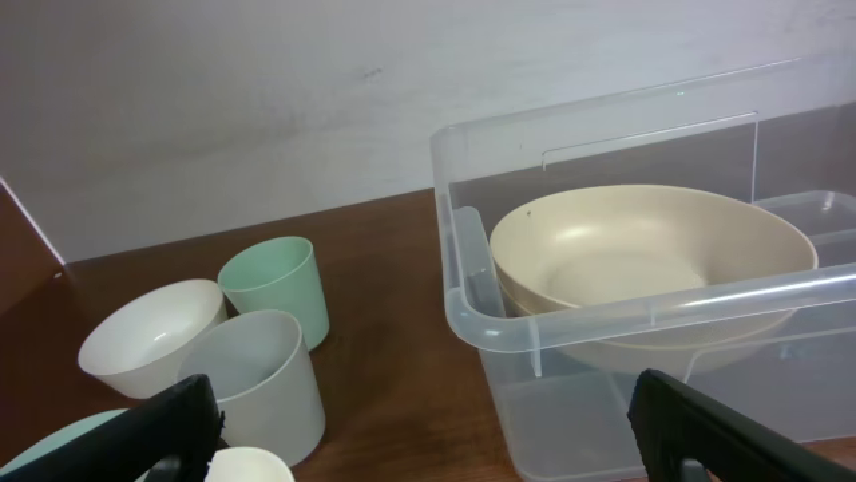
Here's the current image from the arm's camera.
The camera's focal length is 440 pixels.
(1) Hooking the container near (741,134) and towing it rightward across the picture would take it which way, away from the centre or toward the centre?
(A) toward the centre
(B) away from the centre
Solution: B
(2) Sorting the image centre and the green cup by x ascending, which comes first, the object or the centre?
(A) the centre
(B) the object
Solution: B
